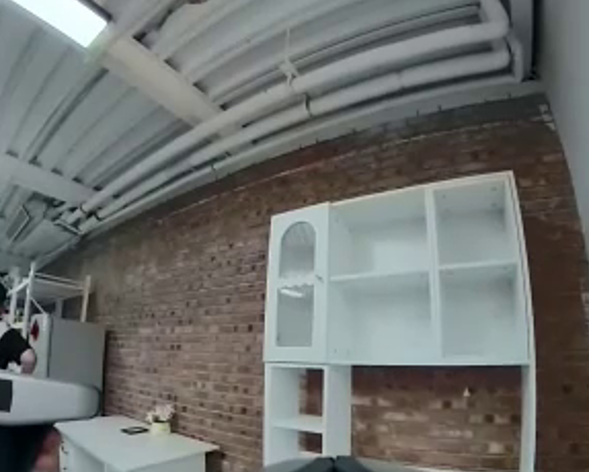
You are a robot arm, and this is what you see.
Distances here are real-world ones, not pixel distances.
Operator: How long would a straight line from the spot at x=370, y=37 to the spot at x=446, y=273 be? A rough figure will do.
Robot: 134 cm
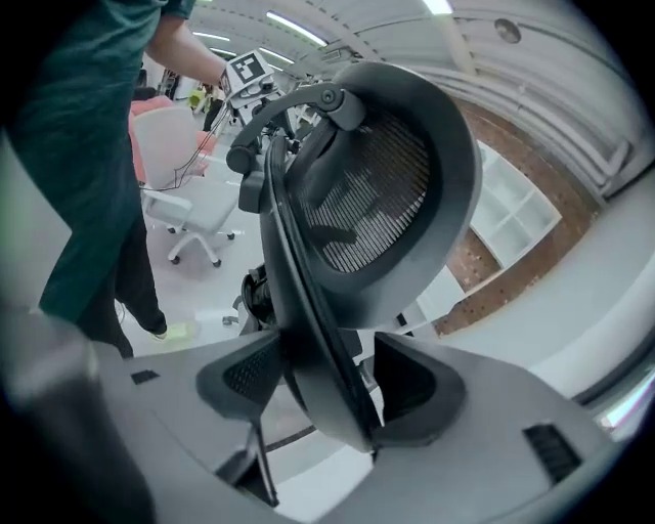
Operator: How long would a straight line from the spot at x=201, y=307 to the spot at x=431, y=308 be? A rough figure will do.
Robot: 156 cm
